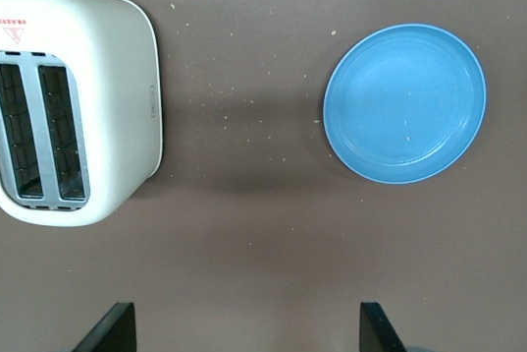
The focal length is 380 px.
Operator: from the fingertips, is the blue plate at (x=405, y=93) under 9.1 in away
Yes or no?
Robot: No
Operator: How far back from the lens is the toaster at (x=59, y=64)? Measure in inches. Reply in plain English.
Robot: Somewhere near 12.8 in.
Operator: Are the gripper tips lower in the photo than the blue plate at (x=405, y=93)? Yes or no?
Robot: Yes.
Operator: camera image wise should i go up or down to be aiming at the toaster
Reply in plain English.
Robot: Should be up.
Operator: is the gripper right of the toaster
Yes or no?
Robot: Yes
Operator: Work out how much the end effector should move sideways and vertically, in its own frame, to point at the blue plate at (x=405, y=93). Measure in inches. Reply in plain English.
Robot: You'd move 7.0 in right and 4.9 in up.
